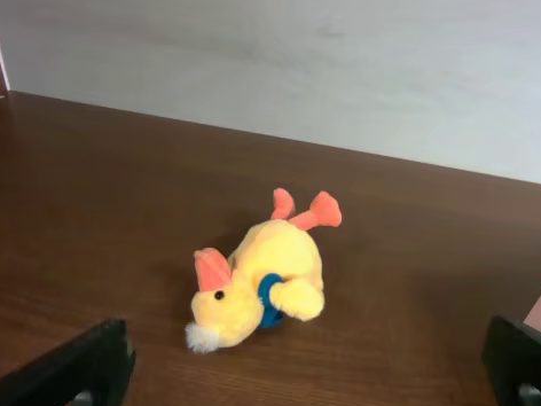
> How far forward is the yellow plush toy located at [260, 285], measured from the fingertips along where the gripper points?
0.143 m ahead.
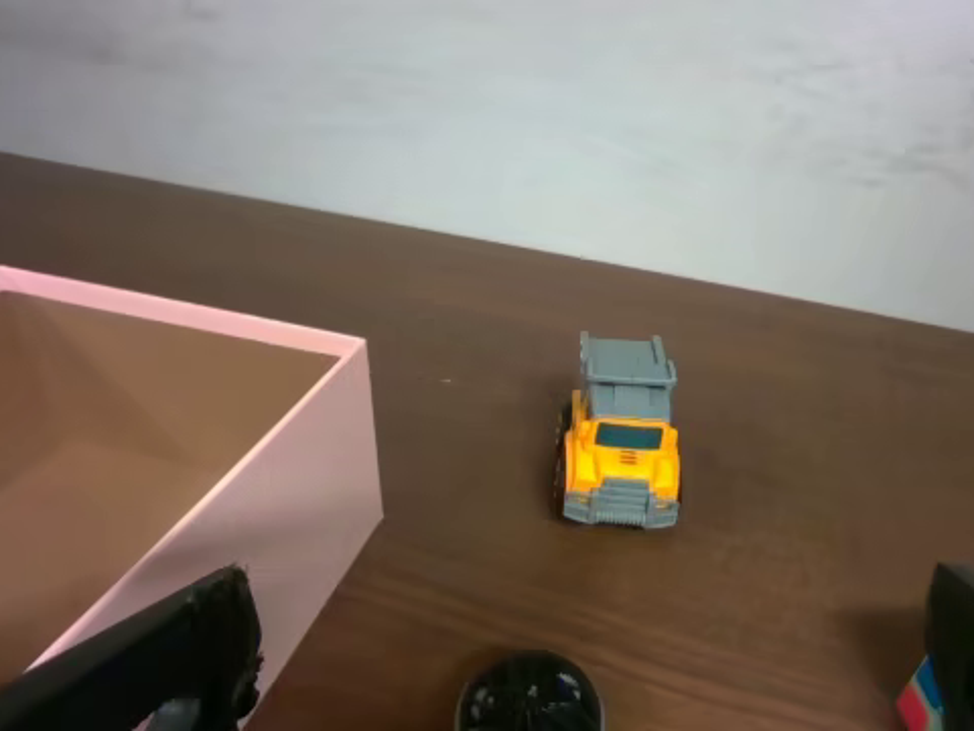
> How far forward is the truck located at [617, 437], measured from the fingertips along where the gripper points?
0.209 m ahead.
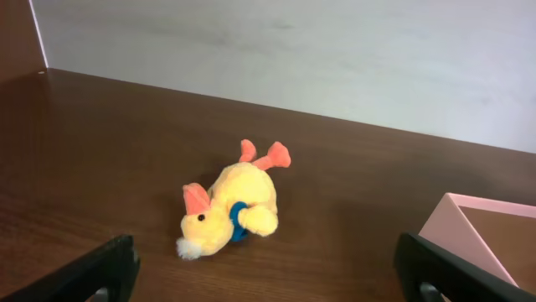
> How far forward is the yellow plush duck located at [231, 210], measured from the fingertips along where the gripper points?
0.145 m ahead.
